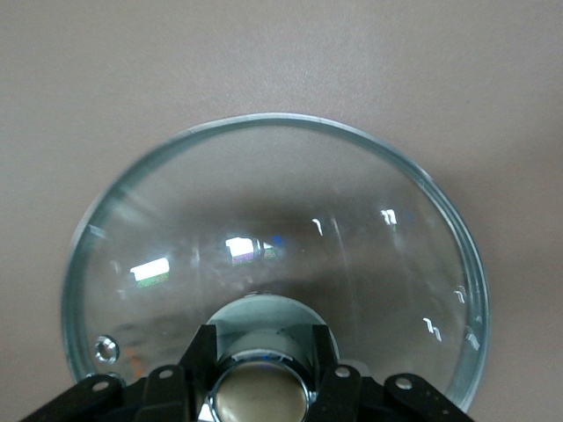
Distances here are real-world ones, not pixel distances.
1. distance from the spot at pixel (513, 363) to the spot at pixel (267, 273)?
6.2 inches
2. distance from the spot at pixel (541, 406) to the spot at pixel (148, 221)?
10.1 inches
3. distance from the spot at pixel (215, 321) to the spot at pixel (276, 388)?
1.8 inches
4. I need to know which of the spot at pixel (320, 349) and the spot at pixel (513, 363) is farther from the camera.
the spot at pixel (513, 363)
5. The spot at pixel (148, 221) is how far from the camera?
7.4 inches
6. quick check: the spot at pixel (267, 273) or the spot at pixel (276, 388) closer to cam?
the spot at pixel (276, 388)
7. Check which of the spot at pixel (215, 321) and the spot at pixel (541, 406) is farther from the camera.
the spot at pixel (541, 406)
